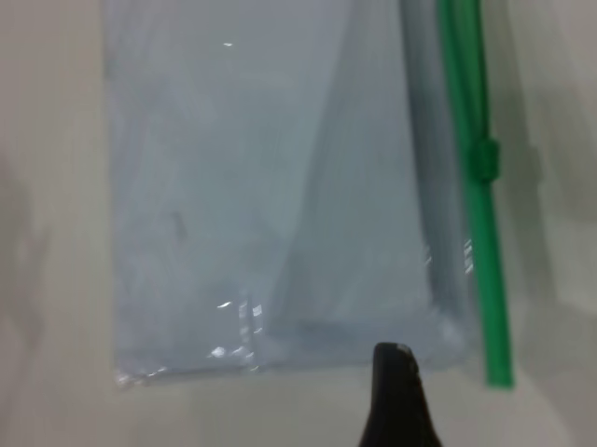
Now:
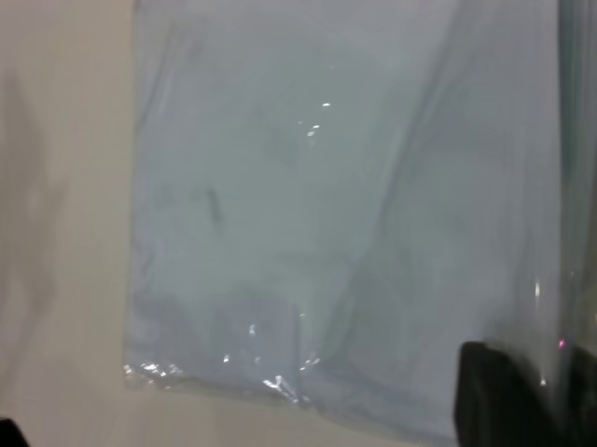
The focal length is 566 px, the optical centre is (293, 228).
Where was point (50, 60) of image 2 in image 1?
[30, 126]
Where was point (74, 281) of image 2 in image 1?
[69, 308]
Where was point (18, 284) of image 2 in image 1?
[17, 323]
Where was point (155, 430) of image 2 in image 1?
[152, 416]
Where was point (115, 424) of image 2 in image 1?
[117, 421]
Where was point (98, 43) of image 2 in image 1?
[70, 106]
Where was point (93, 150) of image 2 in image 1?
[75, 194]
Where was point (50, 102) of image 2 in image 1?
[33, 161]
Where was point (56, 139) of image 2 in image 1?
[41, 190]
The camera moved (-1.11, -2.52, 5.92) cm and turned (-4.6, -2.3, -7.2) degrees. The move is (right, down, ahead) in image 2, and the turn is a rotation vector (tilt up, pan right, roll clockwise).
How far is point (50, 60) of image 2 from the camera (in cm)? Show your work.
In image 1: (30, 126)
Lens distortion: small
Without the rotation = (30, 126) rotated by (4.6, 2.3, 7.2) degrees = (70, 49)
Parallax in x = 70 - 50 = 20 px
Pixels from centre = 70 - 293 = -223 px
Depth = (focal length × move right - pixels from centre × move ahead) / parallax = (566 × (-1.11) - (-223) × 5.92) / 20 = (-628.26 - (-1320.16)) / 20 = 691.9 / 20 = 34.6 cm
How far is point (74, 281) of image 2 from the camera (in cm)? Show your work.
In image 1: (69, 308)
Lens distortion: small
Without the rotation = (69, 308) rotated by (4.6, 2.3, 7.2) degrees = (91, 235)
Parallax in y = 235 - 281 = -46 px
Pixels from centre = 235 - 228 = 7 px
Depth = (focal length × move down - pixels from centre × move ahead) / parallax = (566 × (-2.52) - 7 × 5.92) / (-46) = (-1426.32 - 41.44) / (-46) = -1467.76 / (-46) = 31.9 cm
